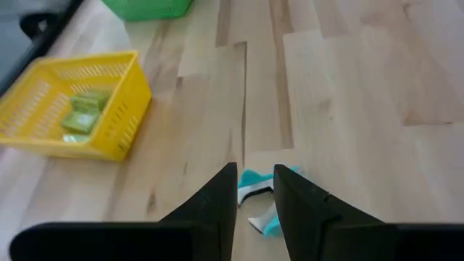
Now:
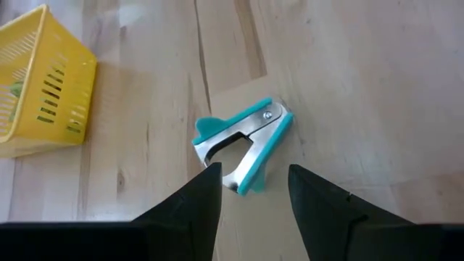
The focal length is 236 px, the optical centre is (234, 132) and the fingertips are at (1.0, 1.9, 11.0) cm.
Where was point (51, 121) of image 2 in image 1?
[111, 137]
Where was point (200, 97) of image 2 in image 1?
[237, 150]
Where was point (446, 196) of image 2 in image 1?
out of view
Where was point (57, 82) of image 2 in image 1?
[124, 108]
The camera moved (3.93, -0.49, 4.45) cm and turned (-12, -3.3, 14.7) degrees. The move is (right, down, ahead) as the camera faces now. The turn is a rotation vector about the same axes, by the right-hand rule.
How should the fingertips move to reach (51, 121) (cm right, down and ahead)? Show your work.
In image 1: (111, 137)
Lens distortion: small
Corrected for the turn = (111, 137) rotated by (12, 3.3, -14.7) degrees = (126, 117)
Disparity in x = 126 - 51 = 75 px
Pixels from centre = 126 - 234 = -108 px
Depth = (focal length · move right - pixels from centre · move ahead) / disparity = (236 · 3.93 - (-108) · 4.45) / 75 = (927.48 - (-480.6)) / 75 = 1408.08 / 75 = 18.8 cm
Right of the camera ≈ -14.8 cm
Down from the camera ≈ -0.9 cm
Offset = (right, down, depth) - fingertips = (-14.8, -0.9, 18.8) - (1.0, 1.9, 11.0) = (-15.8, -2.8, 7.8) cm
If I closed now, would that point be between the fingertips? no
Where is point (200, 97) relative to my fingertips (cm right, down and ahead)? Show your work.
In image 1: (237, 150)
Lens distortion: small
Corrected for the turn = (237, 150) rotated by (12, 3.3, -14.7) degrees = (249, 98)
Disparity in x = 249 - 200 = 49 px
Pixels from centre = 249 - 234 = 15 px
Depth = (focal length · move right - pixels from centre · move ahead) / disparity = (236 · 3.93 - 15 · 4.45) / 49 = (927.48 - 66.75) / 49 = 860.73 / 49 = 17.6 cm
Right of the camera = (x - centre x) · depth / focal length = (200 - 234) · 17.6 / 236 = -2.5 cm
Down from the camera = (y - centre y) · depth / focal length = (97 - 132) · 17.6 / 236 = -2.6 cm
Offset = (right, down, depth) - fingertips = (-2.5, -2.6, 17.6) - (1.0, 1.9, 11.0) = (-3.5, -4.5, 6.6) cm
If I closed now, would that point be between the fingertips? no
